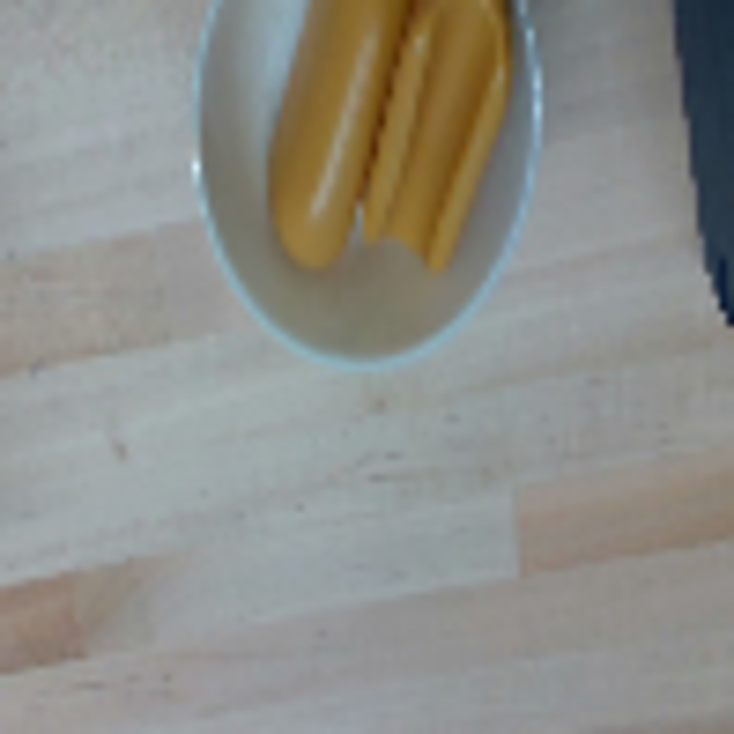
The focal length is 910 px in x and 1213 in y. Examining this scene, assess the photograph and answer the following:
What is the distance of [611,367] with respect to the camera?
37.5 cm

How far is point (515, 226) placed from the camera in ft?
1.004

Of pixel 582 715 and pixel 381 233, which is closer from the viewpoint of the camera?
pixel 381 233

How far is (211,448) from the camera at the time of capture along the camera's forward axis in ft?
1.237

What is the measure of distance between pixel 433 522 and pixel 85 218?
173mm

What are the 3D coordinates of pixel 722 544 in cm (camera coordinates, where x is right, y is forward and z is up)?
(15.5, 40.9, -5.8)

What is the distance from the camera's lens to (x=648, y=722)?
0.444m

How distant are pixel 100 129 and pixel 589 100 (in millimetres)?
176

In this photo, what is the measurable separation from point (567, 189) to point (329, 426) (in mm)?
117

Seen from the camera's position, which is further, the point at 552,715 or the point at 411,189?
the point at 552,715

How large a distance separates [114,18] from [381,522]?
0.187 metres

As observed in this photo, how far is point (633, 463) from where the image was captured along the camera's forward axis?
392 mm

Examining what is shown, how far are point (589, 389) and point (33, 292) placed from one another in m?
0.222

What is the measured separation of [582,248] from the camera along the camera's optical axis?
14.02 inches

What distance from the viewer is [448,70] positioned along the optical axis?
286 mm

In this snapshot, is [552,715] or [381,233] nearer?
[381,233]

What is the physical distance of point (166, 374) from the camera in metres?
0.364

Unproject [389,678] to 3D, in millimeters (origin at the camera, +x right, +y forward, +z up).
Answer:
(10, 427, -109)

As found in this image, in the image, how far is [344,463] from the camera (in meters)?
0.384

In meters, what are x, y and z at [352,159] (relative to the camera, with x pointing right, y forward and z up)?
(-0.005, 0.303, 0.051)

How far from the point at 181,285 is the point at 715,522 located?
0.240 metres
